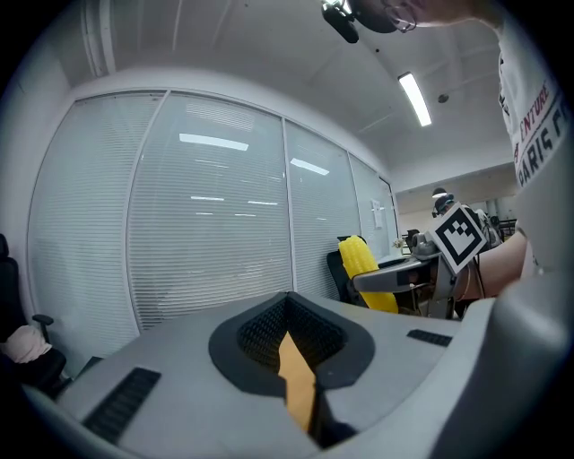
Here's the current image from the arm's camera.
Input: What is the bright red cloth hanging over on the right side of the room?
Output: It's yellow, not red.
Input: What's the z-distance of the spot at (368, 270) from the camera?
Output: 18.0 cm
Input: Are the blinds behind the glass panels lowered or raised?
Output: The blinds are lowered behind the glass panels.
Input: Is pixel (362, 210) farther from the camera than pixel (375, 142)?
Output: no
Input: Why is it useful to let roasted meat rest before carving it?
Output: Resting lets the juices settle back through the meat, so less runs out when it is cut.
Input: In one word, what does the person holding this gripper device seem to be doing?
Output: Unclear
